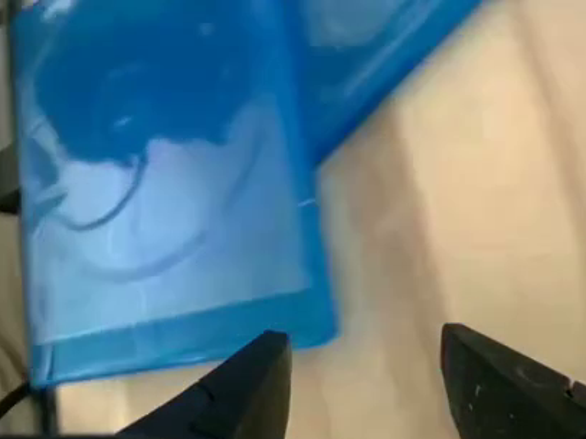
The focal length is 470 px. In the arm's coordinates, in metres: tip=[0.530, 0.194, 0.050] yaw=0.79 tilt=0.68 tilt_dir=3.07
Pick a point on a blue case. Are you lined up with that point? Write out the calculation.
Blue case: pixel (161, 187)
Where the gripper would land if lowered vertically: (422, 337)
Gap right in the picture ≈ -0.086 m
Gap up in the picture ≈ 0.053 m
Picture right, in the arm's axes = (cos(yaw), sin(yaw)) = (cos(0.79), sin(0.79)) = (0.704, 0.710)
Picture up, in the arm's axes = (-sin(yaw), cos(yaw)) = (-0.710, 0.704)
Move = gap right · picture right + gap up · picture up = -0.086 · (0.704, 0.710) + 0.053 · (-0.710, 0.704) = (-0.098, -0.024) m
Target = tip + move = (0.530, 0.194) + (-0.098, -0.024) = (0.432, 0.170) m
Length of the move = √((-0.098)² + (-0.024)²) = 0.101 m
Lined up (within 0.02 m)? 0.101 ≥ 0.02, so no
